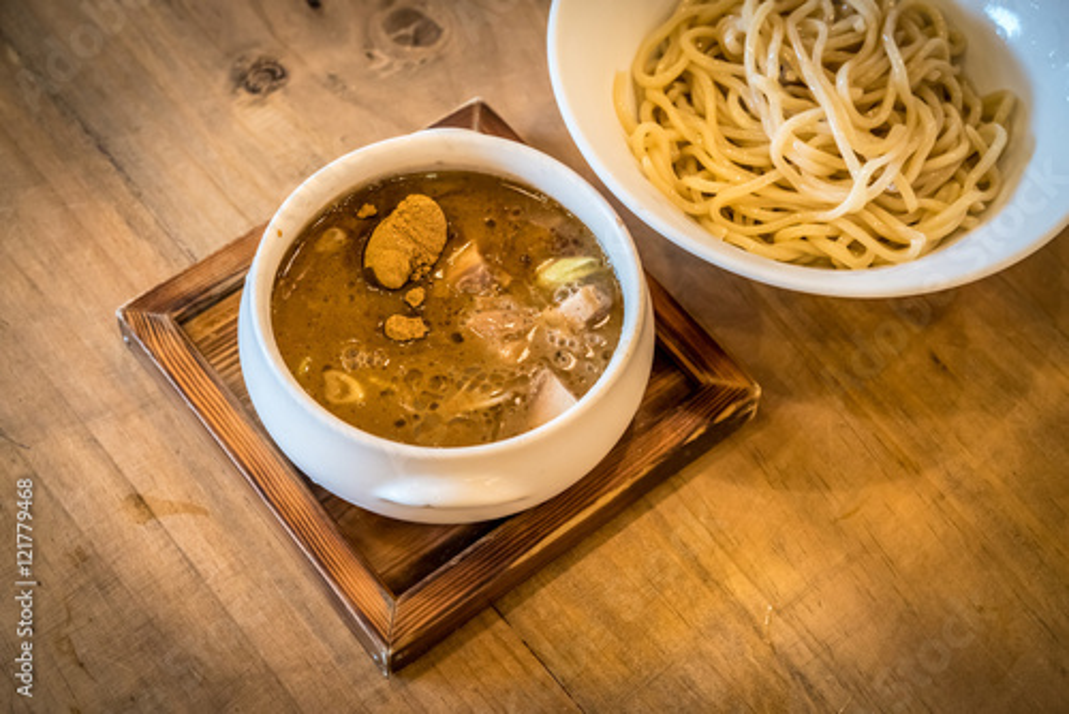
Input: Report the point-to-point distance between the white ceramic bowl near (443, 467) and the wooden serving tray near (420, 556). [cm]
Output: 6.5 cm
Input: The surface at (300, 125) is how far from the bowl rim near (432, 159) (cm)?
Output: 12.4 cm
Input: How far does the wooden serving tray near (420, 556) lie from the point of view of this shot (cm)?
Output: 59.6 cm
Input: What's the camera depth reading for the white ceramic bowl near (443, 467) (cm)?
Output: 54.2 cm
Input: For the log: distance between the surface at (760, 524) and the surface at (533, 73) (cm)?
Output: 22.6 cm
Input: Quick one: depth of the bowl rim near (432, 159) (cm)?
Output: 60.5 cm
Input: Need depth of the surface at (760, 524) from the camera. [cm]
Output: 63.2 cm
